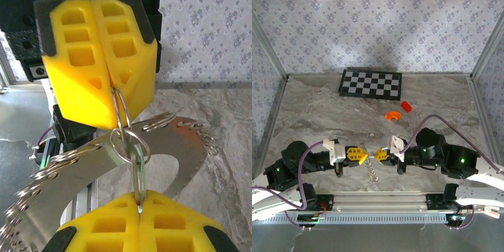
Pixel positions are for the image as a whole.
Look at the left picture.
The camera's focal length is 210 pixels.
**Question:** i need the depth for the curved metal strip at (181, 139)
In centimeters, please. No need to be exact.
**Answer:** 12

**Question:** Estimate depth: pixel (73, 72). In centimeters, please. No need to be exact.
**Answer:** 8

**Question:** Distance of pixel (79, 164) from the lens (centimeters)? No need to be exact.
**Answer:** 10

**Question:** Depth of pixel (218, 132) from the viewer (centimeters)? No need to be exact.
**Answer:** 58

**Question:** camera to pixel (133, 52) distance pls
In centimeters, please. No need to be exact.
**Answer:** 9

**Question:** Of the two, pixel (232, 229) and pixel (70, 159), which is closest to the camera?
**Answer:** pixel (70, 159)

